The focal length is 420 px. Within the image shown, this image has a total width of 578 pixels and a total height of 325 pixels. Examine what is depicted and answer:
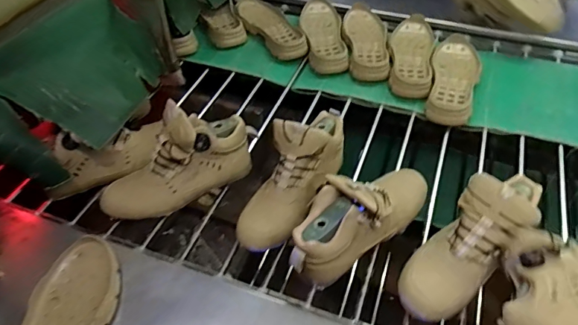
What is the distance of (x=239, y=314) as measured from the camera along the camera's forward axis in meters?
0.560

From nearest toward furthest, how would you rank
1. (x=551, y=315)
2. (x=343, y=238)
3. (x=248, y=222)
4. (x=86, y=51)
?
(x=551, y=315) < (x=343, y=238) < (x=248, y=222) < (x=86, y=51)

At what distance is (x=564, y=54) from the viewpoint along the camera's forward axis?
3.257 ft

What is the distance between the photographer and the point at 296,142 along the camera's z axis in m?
0.635

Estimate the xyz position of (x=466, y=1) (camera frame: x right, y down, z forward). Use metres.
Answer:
(0.433, -0.391, 1.025)

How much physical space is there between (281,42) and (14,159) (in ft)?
1.998

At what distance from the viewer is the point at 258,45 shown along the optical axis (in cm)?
101.6

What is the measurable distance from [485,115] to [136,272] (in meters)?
0.721

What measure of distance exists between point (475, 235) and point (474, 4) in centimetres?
68.2

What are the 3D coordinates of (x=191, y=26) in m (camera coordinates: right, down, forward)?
(-0.234, -0.327, 1.011)

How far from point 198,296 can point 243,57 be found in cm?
60.3

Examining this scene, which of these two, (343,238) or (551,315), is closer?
(551,315)

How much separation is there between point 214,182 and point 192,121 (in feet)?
0.363

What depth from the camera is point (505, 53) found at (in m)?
1.003

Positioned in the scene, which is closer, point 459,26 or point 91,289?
point 91,289

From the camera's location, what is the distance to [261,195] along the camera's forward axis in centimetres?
67.6

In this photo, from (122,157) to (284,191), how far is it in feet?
0.965

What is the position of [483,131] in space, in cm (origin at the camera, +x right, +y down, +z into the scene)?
(38.7, -6.2, 83.9)

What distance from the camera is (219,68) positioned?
97.6cm

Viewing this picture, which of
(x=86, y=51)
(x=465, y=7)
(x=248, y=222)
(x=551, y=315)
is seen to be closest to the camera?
(x=551, y=315)

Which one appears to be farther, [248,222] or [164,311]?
[248,222]

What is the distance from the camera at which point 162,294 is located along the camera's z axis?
590 millimetres

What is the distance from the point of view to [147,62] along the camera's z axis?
79.9cm
